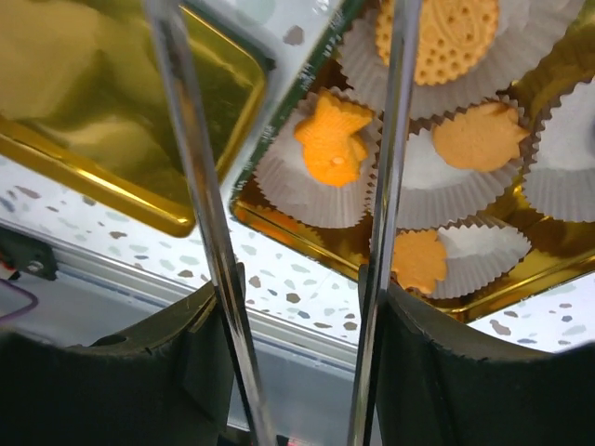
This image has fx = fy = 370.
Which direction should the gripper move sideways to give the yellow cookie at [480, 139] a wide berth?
Left.
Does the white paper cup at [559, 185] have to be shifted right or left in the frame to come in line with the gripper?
Left.
